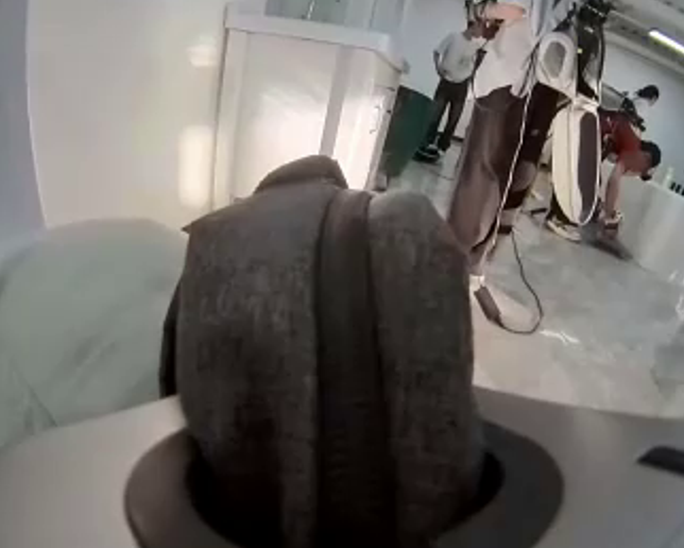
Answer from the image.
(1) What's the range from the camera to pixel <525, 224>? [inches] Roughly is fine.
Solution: About 84 in from the camera.
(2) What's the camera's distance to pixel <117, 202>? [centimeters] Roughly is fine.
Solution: Around 67 cm.
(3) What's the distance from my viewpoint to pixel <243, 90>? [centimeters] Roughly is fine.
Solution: I'd say 86 cm.
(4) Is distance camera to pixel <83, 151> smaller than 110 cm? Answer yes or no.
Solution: yes
